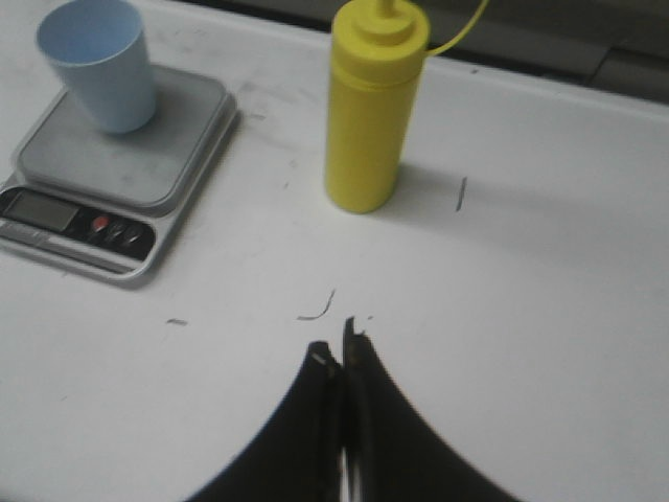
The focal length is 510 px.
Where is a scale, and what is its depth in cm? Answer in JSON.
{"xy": [94, 203], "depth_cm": 42.0}
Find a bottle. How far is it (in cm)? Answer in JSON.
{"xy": [379, 36], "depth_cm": 31.1}
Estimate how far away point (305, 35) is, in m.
0.565
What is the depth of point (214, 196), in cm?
45.5
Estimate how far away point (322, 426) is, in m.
0.078
